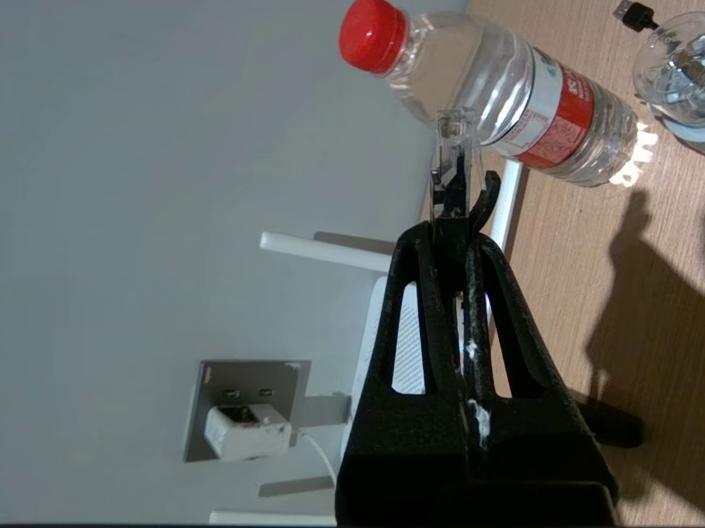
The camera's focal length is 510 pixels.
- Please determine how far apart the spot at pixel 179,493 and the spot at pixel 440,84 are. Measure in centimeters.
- My estimate is 41.0 cm.
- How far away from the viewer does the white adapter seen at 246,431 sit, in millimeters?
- I'd say 431 mm.
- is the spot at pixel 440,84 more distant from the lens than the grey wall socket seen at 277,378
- No.
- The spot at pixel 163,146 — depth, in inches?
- Maybe 15.7 in.
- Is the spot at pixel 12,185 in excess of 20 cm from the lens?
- Yes.
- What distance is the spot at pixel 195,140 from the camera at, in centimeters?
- It's roughly 40.9 cm from the lens.
